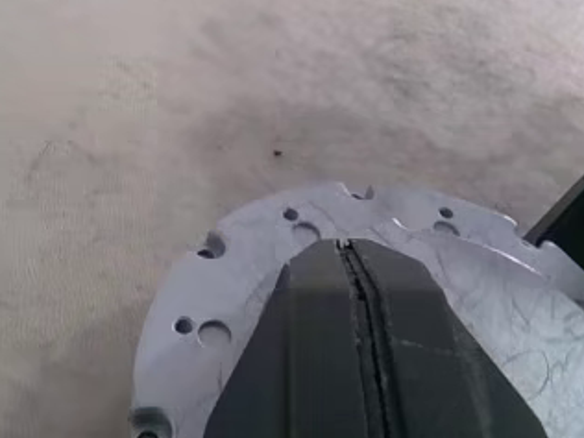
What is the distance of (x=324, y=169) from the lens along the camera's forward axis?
174 millimetres

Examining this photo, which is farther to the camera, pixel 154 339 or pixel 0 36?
pixel 0 36

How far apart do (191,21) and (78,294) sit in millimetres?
102

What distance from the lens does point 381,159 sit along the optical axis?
0.605ft

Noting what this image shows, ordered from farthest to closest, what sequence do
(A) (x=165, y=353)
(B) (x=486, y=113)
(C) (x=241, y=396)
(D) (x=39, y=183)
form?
(B) (x=486, y=113) → (D) (x=39, y=183) → (A) (x=165, y=353) → (C) (x=241, y=396)

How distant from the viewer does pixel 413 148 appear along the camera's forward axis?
0.192m

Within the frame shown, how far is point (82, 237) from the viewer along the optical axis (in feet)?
0.435

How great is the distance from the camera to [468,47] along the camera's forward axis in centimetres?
24.1

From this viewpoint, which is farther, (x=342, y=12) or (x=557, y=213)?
(x=342, y=12)

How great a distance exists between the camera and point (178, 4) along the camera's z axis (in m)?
0.202

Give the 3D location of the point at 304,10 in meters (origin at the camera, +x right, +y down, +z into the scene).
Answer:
(0.004, -0.065, 0.223)

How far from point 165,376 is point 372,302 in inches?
1.41

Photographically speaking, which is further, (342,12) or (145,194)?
(342,12)

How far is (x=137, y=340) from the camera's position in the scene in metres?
0.116

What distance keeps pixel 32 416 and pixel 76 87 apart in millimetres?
85

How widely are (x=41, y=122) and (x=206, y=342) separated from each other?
0.246ft

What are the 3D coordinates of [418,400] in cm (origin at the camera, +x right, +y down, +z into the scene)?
(1.1, 1.6, 6.3)

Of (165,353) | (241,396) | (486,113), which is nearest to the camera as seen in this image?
(241,396)

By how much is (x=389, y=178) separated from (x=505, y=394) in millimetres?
112

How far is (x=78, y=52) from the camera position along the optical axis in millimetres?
174

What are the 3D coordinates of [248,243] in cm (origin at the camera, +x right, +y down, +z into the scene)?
(-0.7, 0.4, 12.3)

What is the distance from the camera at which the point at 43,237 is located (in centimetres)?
13.1

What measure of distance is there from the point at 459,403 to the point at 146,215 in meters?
0.091
